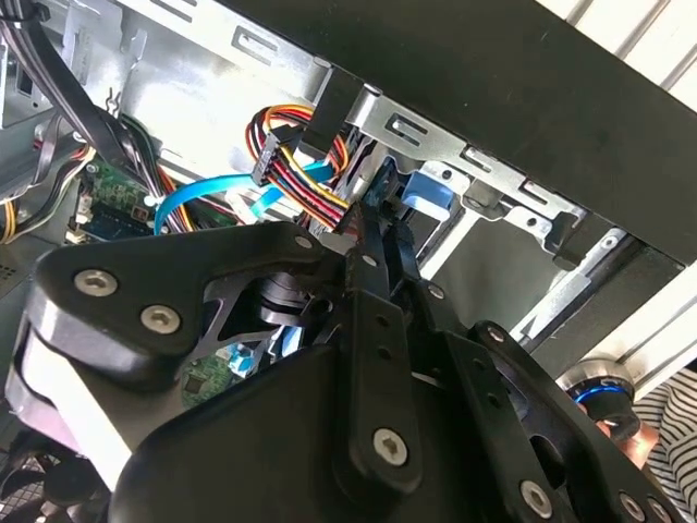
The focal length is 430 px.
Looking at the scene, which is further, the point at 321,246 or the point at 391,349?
the point at 321,246

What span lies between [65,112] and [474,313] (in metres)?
0.213

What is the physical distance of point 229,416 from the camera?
0.209ft

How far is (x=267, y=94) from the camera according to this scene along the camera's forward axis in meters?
0.282

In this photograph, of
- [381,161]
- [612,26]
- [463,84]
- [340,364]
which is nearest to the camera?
[340,364]

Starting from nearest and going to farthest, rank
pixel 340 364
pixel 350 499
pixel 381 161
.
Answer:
pixel 350 499 < pixel 340 364 < pixel 381 161

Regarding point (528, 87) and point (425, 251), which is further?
point (425, 251)

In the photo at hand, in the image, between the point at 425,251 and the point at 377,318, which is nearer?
the point at 377,318

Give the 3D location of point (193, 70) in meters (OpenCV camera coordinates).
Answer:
(-0.098, -0.121, 0.275)

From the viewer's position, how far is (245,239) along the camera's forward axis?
10.0cm

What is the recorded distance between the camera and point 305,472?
6.1 cm

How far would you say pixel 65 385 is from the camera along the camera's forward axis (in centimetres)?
6.7

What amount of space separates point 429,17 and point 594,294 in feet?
0.345

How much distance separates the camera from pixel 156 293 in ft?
0.243

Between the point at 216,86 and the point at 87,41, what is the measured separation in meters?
0.081

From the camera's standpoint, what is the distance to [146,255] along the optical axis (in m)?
0.081

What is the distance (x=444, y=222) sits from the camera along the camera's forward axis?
158 millimetres

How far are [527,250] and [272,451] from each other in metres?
0.170

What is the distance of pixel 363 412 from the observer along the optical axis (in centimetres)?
6.7

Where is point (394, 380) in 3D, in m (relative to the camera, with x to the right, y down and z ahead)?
(0.009, 0.022, 0.077)

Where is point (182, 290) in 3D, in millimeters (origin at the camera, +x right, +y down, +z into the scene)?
(-30, 6, 78)

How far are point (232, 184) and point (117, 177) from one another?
156mm

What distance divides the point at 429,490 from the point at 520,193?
3.80 inches
